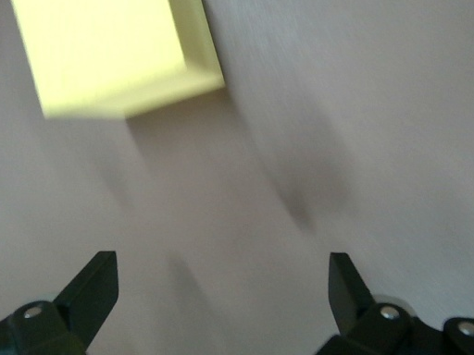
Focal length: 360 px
You point straight at the yellow cube after moving 4.0 cm to the left and 11.0 cm up.
The camera is separated from the yellow cube by 13.2 cm.
